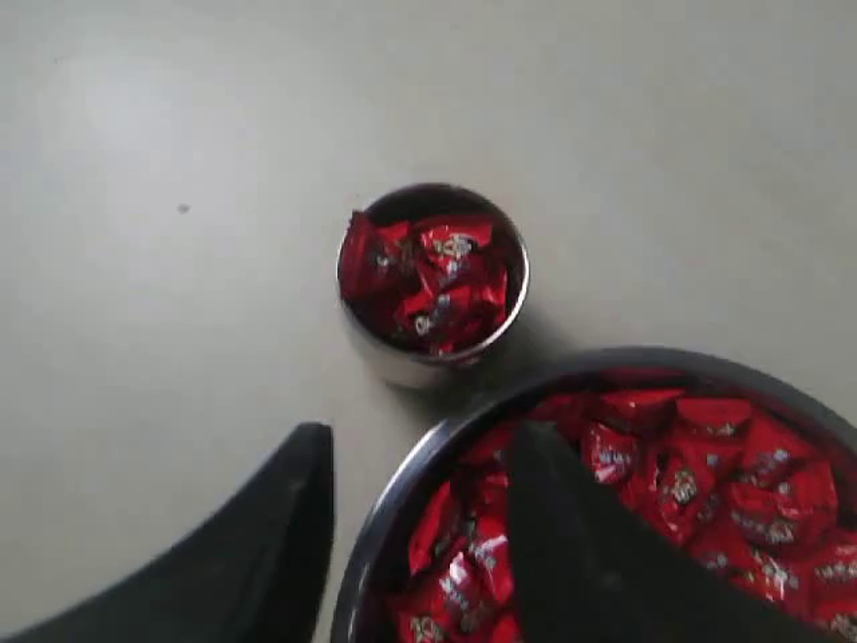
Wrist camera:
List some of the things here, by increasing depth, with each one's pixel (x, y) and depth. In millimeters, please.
red wrapped candy: [374, 260], 224 mm
metal cup: [395, 365], 230 mm
red wrapped candy: [445, 240], 235 mm
large round metal bowl: [376, 568], 241 mm
red wrapped candy: [441, 521], 250 mm
red wrapped candy: [450, 602], 252 mm
red wrapped candy: [684, 489], 252 mm
red wrapped candy: [785, 584], 256 mm
red wrapped candy: [798, 511], 256 mm
red wrapped candy: [833, 568], 258 mm
red wrapped candy: [709, 417], 259 mm
red wrapped candy: [719, 547], 261 mm
red wrapped candy: [771, 450], 261 mm
red wrapped candy: [485, 532], 262 mm
red wrapped candy: [636, 411], 267 mm
red wrapped candy: [612, 457], 268 mm

